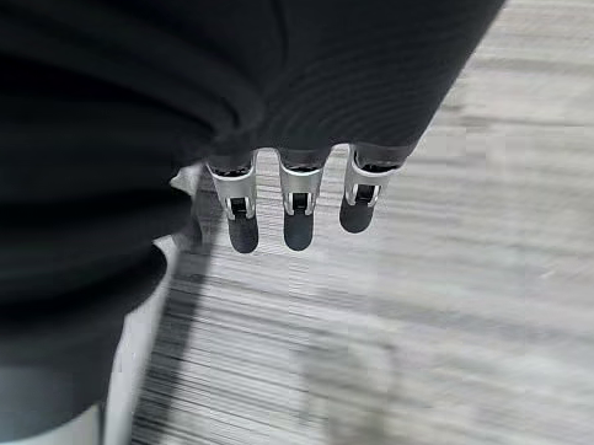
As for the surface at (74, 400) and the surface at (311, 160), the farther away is the surface at (311, 160).
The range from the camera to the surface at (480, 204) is 23.6 inches.
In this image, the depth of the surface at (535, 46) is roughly 25.1 inches.
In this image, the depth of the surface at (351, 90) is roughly 3.1 inches.
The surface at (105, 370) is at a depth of 2.8 inches.
